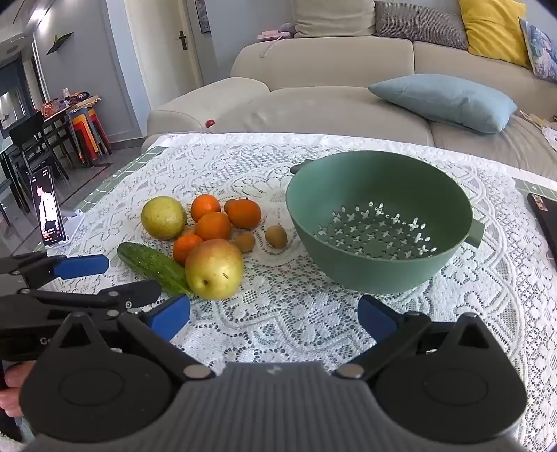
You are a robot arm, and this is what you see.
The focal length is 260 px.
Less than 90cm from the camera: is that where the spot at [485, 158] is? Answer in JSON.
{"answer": true}
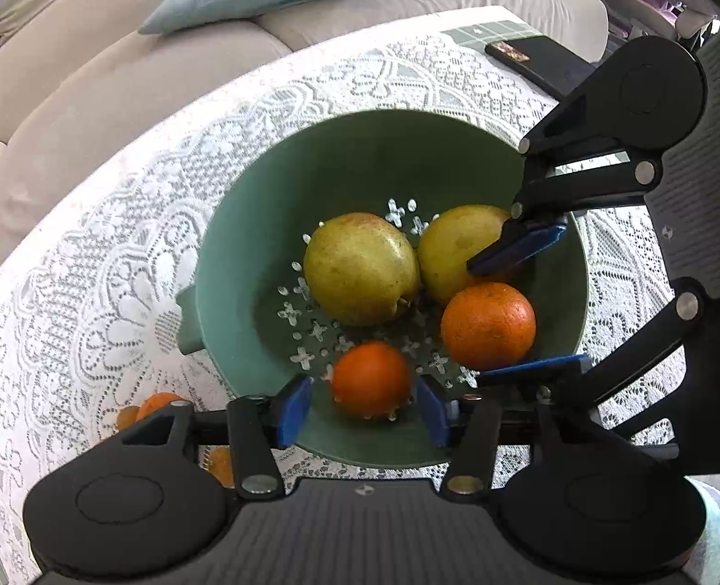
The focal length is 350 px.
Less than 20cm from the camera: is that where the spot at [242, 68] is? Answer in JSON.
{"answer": false}
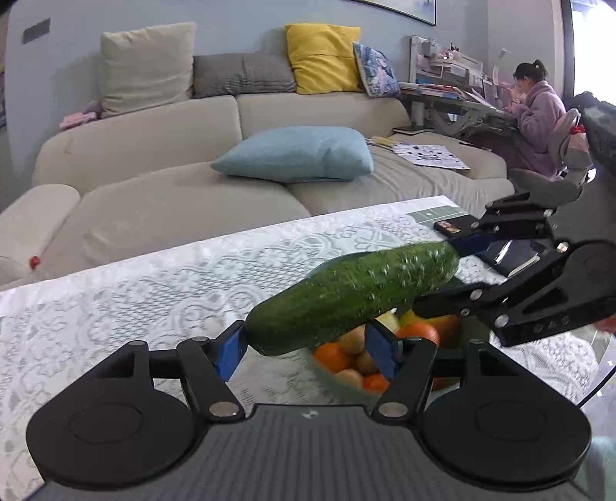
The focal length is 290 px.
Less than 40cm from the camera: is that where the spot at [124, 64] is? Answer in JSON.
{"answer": false}
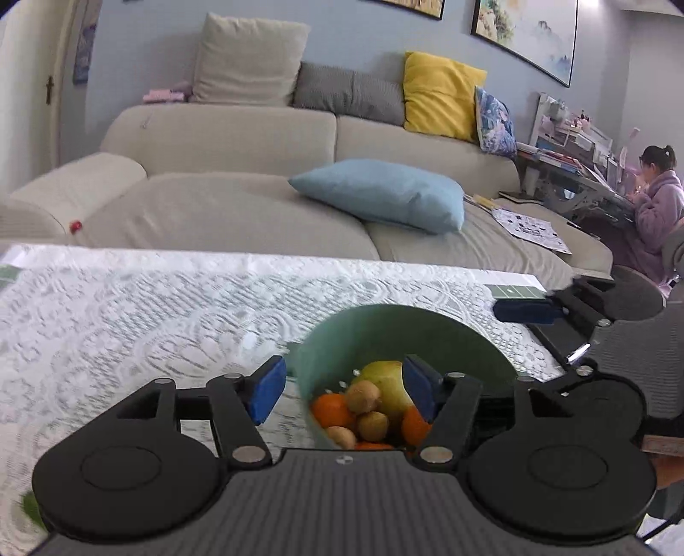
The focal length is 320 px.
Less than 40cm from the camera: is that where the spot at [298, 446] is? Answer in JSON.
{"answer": true}
